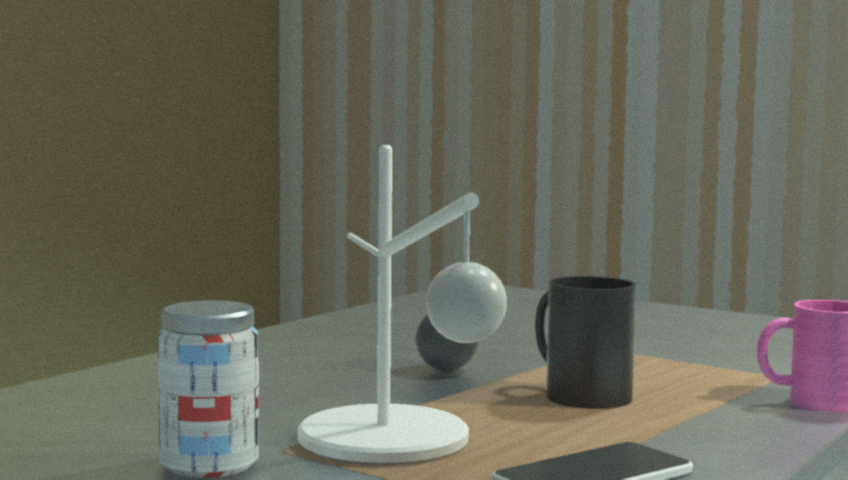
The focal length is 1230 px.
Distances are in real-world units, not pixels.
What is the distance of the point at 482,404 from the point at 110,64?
362.5 centimetres

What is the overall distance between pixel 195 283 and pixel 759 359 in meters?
3.989

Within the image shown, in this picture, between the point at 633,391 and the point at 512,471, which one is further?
the point at 633,391

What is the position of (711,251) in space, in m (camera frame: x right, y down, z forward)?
(1.020, 0.041, 4.381)

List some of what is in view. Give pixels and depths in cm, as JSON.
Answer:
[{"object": "ball", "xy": [466, 302], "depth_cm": 84.1}]

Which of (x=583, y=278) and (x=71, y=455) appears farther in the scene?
(x=583, y=278)

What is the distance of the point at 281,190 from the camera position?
17.653 ft

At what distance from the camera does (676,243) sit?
14.589 feet

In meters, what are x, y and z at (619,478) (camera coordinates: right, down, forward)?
(0.146, 0.178, 0.923)

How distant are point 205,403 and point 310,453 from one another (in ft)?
0.381

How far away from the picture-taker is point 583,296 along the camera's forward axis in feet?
3.753

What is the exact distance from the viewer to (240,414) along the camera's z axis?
0.942 metres

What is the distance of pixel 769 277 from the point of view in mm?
4279

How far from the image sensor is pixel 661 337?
149.7 cm

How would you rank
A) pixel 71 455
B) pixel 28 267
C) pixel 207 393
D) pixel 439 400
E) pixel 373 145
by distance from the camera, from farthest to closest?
1. pixel 373 145
2. pixel 28 267
3. pixel 439 400
4. pixel 71 455
5. pixel 207 393

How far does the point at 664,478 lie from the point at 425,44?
409.6cm

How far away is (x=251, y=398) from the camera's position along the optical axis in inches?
37.48

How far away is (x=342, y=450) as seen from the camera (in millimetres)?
978
